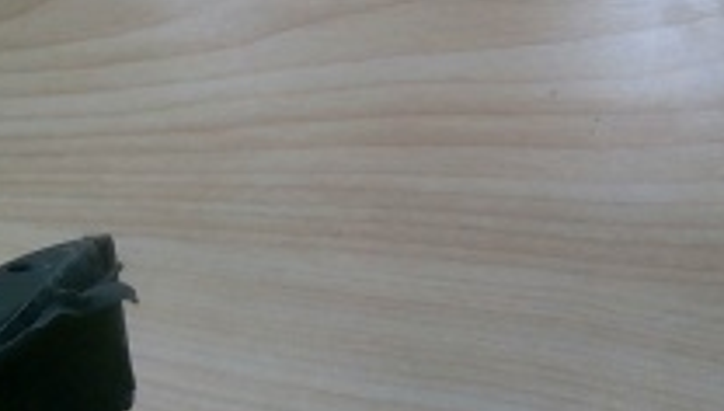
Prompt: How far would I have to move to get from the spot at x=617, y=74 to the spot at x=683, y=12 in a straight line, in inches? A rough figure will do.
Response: 1 in

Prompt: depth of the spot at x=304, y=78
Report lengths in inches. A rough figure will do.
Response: 7 in

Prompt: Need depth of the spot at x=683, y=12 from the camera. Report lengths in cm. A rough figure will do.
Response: 18 cm

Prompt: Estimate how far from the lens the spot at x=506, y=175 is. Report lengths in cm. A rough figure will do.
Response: 16 cm

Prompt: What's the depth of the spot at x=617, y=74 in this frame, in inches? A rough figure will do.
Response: 7 in

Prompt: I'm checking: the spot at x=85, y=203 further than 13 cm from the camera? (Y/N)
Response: Y

